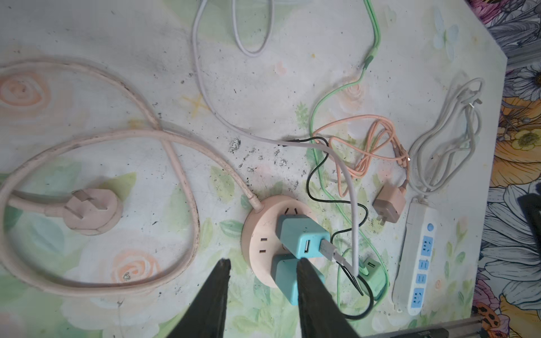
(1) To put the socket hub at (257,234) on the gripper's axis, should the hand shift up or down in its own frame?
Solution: down
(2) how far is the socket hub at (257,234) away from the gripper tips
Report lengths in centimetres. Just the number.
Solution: 12.3
